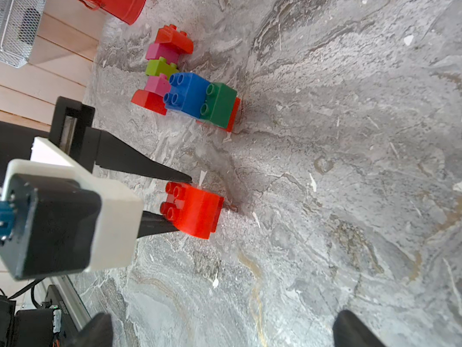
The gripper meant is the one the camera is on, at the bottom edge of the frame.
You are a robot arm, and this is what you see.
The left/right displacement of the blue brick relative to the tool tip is 3.6 centimetres left.
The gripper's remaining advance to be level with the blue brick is 18.1 centimetres.
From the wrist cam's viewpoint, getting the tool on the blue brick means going up.
